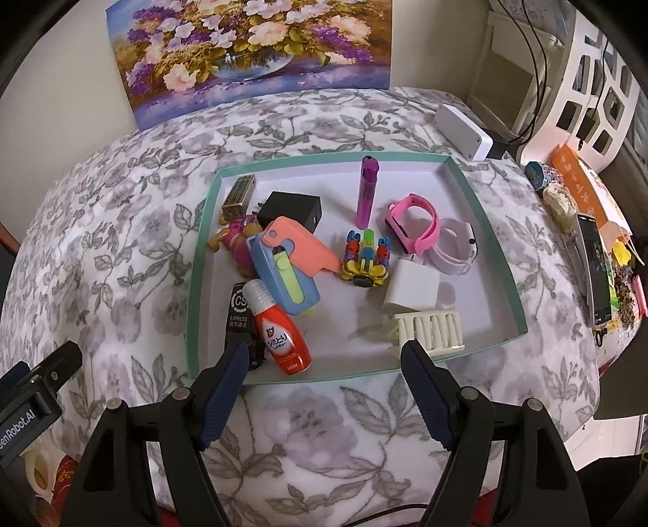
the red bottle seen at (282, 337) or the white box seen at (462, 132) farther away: The white box.
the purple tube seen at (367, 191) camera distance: 19.2 centimeters.
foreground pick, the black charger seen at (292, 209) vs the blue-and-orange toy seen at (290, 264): The blue-and-orange toy.
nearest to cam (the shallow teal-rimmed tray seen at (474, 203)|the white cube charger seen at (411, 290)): The white cube charger.
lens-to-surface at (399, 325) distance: 15.5 centimeters.
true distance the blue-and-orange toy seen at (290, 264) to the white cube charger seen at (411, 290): 9.5 centimeters.
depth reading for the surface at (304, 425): 16.8 centimeters.
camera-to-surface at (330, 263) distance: 19.7 centimeters.
